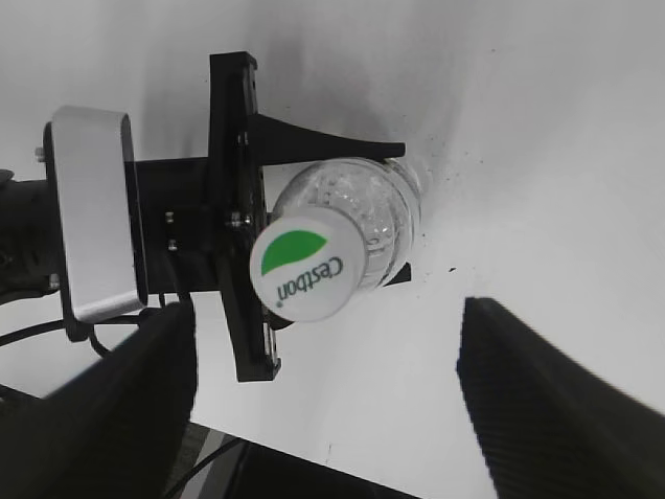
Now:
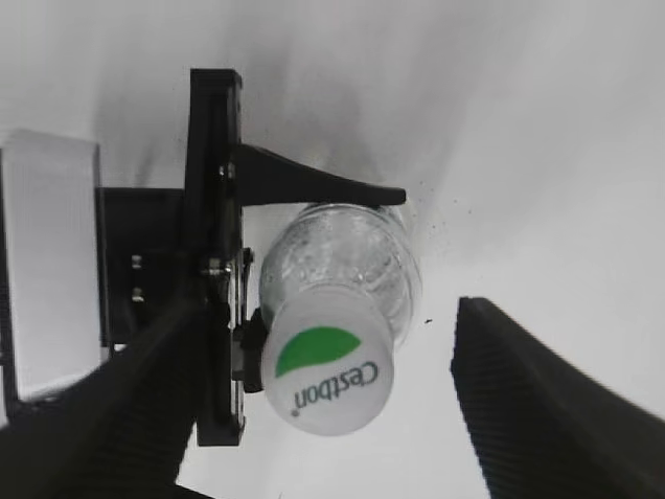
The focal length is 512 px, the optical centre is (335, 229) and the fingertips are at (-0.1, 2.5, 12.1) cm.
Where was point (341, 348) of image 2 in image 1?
[311, 246]
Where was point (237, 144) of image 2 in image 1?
[251, 115]
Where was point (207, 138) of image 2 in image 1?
[226, 112]
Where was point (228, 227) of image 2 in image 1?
[249, 187]
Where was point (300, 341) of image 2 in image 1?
[279, 243]
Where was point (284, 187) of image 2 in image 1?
[291, 147]
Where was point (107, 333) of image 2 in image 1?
[144, 279]
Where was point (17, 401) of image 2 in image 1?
[72, 317]
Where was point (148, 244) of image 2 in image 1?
[178, 201]
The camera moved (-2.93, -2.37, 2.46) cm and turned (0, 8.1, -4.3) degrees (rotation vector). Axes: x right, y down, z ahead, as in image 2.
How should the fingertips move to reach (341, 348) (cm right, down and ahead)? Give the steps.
Same point in image 1: (311, 246)
Lens distortion: small
With the camera's turn undone = (311, 246) rotated by (0, -8.1, 4.3) degrees = (236, 242)
Shift in y = 242 - 348 = -106 px
Pixels from centre = 242 - 229 = 13 px
Depth = (focal length · move down - pixels from centre · move ahead) / shift = (512 · (-2.37) - 13 · 2.46) / (-106) = (-1213.44 - 31.98) / (-106) = -1245.42 / (-106) = 11.7 cm
Right of the camera = (x - centre x) · depth / focal length = (341 - 335) · 11.7 / 512 = 0.1 cm
Down from the camera = (y - centre y) · depth / focal length = (348 - 229) · 11.7 / 512 = 2.7 cm
Offset = (right, down, depth) - fingertips = (0.1, 2.7, 11.7) - (-0.1, 2.5, 12.1) = (0.2, 0.2, -0.4) cm
Between the fingers? yes
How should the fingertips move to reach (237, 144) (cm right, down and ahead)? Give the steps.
Same point in image 1: (251, 115)
Lens distortion: small
With the camera's turn undone = (251, 115) rotated by (0, -8.1, 4.3) degrees = (184, 102)
Shift in x = 184 - 237 = -53 px
Pixels from centre = 184 - 335 = -151 px
Depth = (focal length · move right - pixels from centre · move ahead) / shift = (512 · (-2.93) - (-151) · 2.46) / (-53) = (-1500.16 - (-371.46)) / (-53) = -1128.7 / (-53) = 21.3 cm
Right of the camera = (x - centre x) · depth / focal length = (237 - 335) · 21.3 / 512 = -4.1 cm
Down from the camera = (y - centre y) · depth / focal length = (144 - 229) · 21.3 / 512 = -3.5 cm
Offset = (right, down, depth) - fingertips = (-4.1, -3.5, 21.3) - (-0.1, 2.5, 12.1) = (-4.0, -6.0, 9.2) cm
Between the fingers? no
